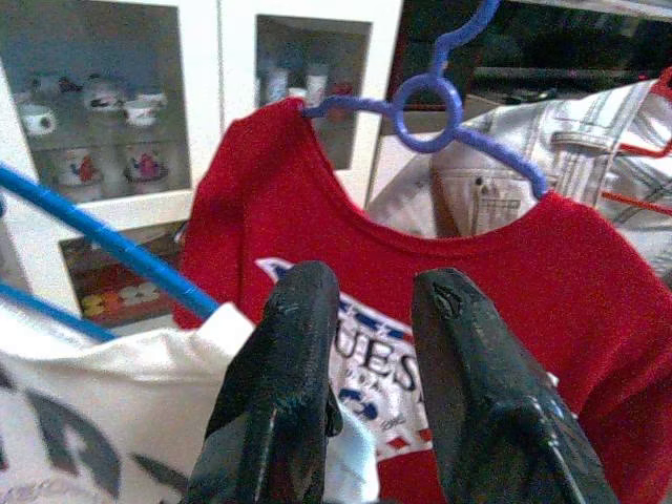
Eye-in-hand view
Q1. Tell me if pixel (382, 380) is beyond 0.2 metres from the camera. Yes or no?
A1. Yes.

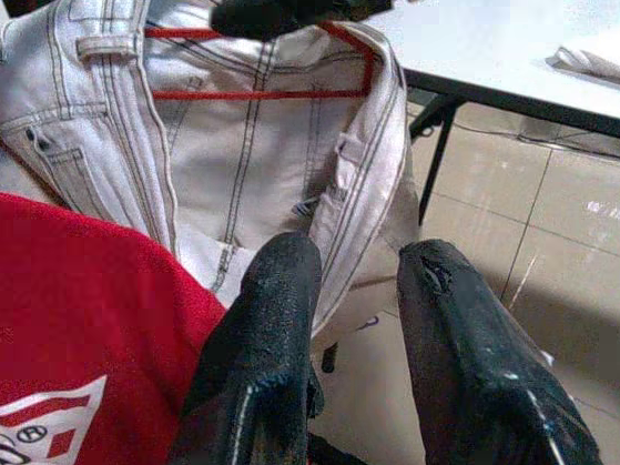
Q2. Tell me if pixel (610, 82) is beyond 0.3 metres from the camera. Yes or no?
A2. Yes.

